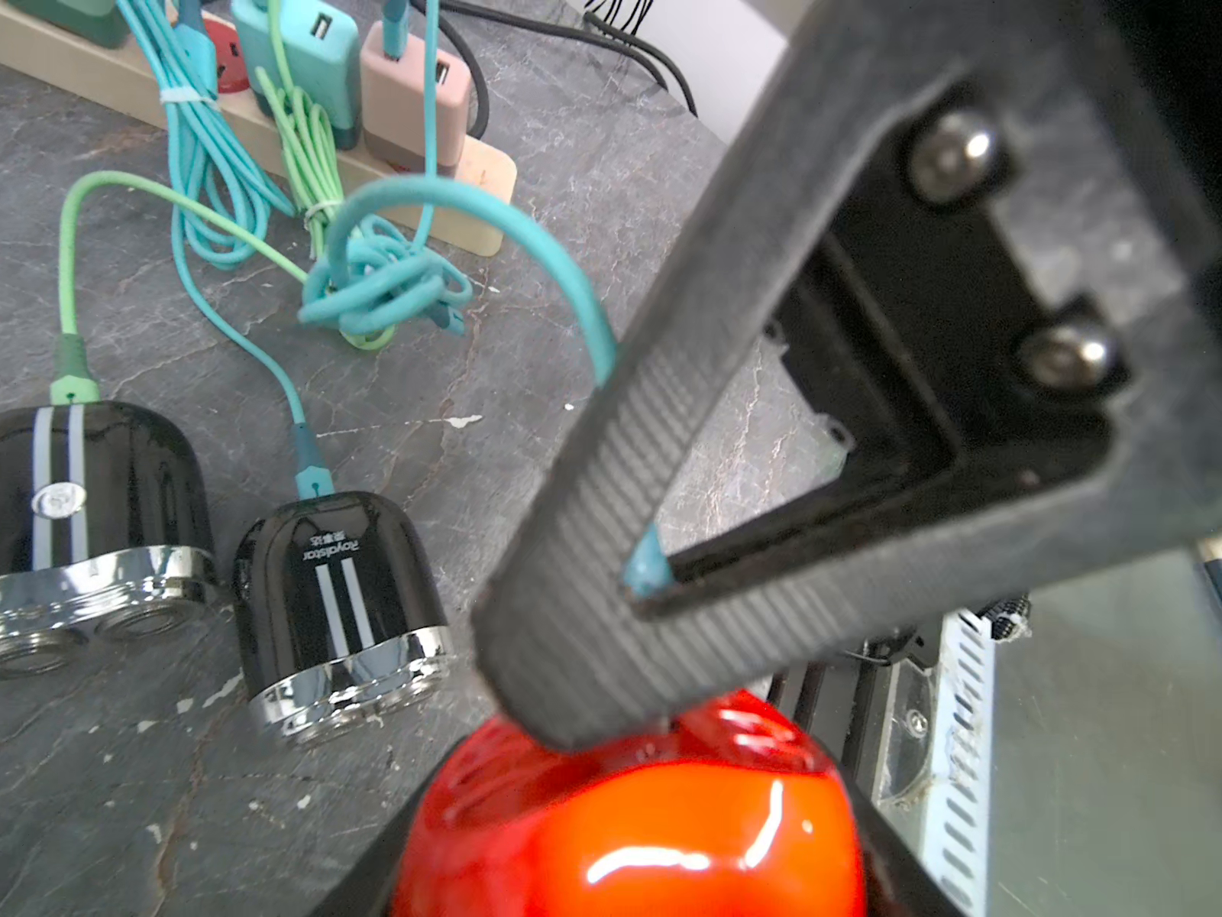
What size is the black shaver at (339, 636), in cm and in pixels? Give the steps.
Actual size ~ 6.7 cm
Edge pixels: (301, 501), (363, 718)
Size in pixels = sqrt((363 - 301)**2 + (718 - 501)**2) = 226 px
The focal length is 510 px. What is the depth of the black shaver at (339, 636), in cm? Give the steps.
Distance = focal length * actual size / size in pixels = 510 * 6.7 / 226 = 15.1 cm
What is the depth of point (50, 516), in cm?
13.7
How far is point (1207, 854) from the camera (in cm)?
32.5
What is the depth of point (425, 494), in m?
0.217
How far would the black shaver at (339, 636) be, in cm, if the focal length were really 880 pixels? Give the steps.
Distance = focal length * actual size / size in pixels = 880 * 6.7 / 226 = 26.1 cm
